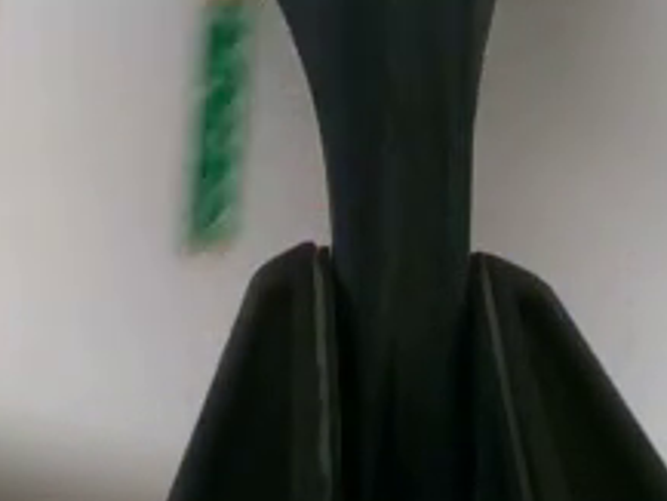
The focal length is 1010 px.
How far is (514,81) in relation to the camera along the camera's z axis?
0.304 m

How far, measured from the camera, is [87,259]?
32.4cm

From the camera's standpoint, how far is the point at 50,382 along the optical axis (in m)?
0.327

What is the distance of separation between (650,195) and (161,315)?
15.6 cm

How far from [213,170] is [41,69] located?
0.210 ft

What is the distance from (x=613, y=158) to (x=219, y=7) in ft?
0.420

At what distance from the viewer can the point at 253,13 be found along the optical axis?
31.3cm

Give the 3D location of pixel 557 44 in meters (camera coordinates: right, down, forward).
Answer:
(0.066, -0.060, 0.301)

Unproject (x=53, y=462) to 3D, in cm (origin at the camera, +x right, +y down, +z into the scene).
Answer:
(-9.3, 7.1, 33.0)

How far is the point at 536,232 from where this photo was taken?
30.9 cm

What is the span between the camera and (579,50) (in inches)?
11.85

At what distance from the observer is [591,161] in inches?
12.01

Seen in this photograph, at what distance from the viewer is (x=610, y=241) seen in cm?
30.7

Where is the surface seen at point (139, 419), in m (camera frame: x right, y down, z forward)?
(-0.063, 0.055, 0.326)

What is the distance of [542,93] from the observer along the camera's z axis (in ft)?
0.997
